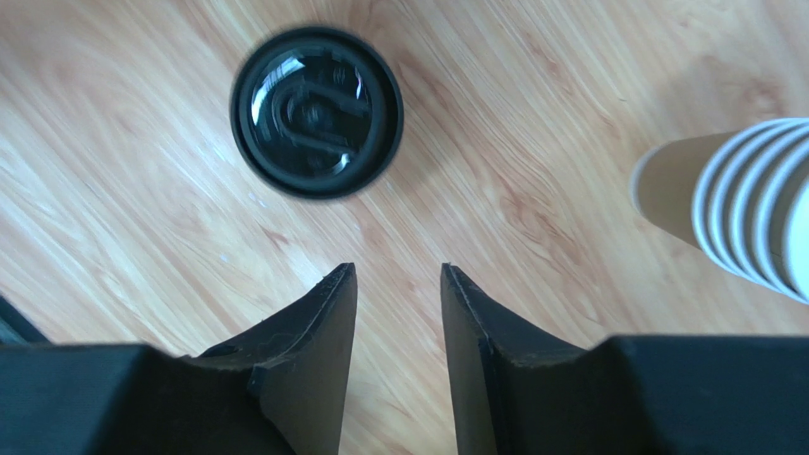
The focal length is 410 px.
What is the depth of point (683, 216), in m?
0.238
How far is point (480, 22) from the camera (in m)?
0.285
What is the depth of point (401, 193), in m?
0.309
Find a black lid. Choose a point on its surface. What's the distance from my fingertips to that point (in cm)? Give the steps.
Where the fingertips would meet: pixel (397, 273), depth ≈ 14.9 cm
Black lid: pixel (316, 102), depth ≈ 19.3 cm
Ahead = object depth - fingertip depth = 19.3 - 14.9 = 4.4 cm
Right of the fingertips ≈ -3.9 cm
Down from the fingertips ≈ -7.6 cm
Total distance = √(ahead² + right² + down²) = √(4.4² + (-3.9)² + (-7.6)²) = 9.6 cm
